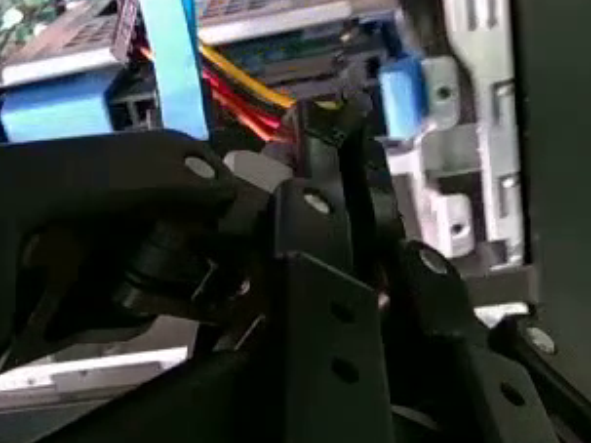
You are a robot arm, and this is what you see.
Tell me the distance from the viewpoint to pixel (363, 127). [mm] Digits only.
159
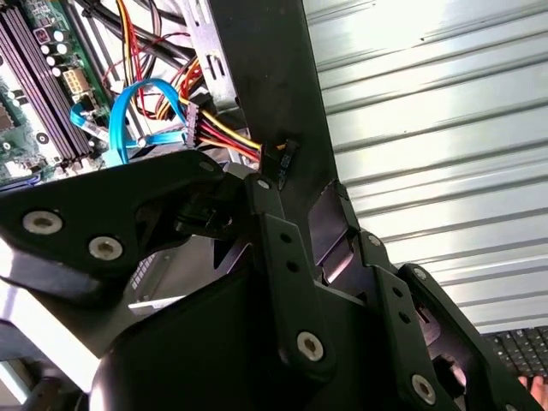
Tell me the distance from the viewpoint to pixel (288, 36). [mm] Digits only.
136
